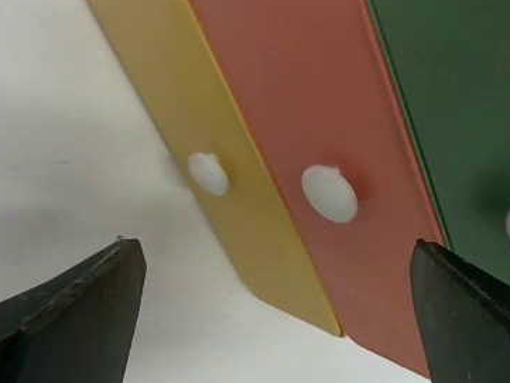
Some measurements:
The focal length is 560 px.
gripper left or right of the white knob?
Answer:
Left
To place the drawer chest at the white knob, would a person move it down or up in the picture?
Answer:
Down
